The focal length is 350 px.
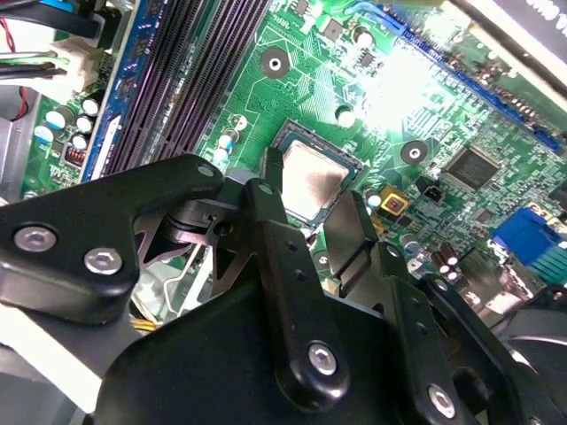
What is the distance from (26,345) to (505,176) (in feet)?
0.630

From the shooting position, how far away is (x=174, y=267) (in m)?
0.202

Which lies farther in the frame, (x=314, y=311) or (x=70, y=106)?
(x=70, y=106)

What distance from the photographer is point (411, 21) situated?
0.108 m

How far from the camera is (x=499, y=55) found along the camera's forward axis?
0.075 metres

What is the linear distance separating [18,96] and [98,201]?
12.4 centimetres

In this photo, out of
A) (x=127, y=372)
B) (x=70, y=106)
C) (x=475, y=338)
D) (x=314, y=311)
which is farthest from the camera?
(x=70, y=106)

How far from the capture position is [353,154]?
164mm

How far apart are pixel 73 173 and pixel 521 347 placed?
0.710 feet

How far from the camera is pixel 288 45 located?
0.458 feet

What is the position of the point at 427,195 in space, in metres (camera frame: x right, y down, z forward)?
(0.068, -0.007, 0.164)

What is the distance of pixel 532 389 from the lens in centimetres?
9.3

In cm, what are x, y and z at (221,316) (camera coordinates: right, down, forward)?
(-1.2, 2.1, 7.0)

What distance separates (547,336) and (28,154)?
24.1 cm

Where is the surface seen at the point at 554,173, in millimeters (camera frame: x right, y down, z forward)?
(132, -18, 168)

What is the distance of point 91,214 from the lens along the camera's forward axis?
73 mm

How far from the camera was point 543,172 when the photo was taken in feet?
0.550

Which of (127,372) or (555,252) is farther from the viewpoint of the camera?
(555,252)

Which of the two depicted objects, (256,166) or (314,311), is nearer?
(314,311)

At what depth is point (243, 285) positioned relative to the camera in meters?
0.081

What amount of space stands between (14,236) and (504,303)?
19.4 centimetres

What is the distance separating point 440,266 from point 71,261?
175 mm

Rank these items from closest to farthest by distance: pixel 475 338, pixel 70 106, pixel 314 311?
1. pixel 314 311
2. pixel 475 338
3. pixel 70 106
